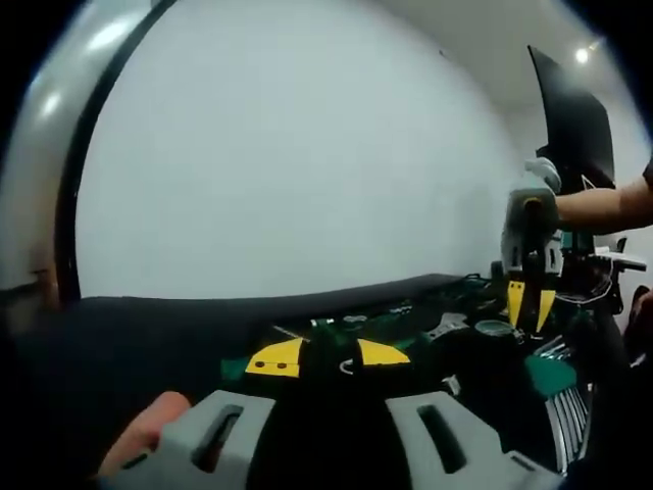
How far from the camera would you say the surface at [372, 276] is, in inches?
25.9 in
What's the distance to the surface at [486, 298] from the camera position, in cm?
31.7 cm
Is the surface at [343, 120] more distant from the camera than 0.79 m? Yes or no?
No
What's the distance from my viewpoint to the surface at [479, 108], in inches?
40.3 in
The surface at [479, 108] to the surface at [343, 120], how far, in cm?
124.7 cm
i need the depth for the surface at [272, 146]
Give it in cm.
49.4 cm
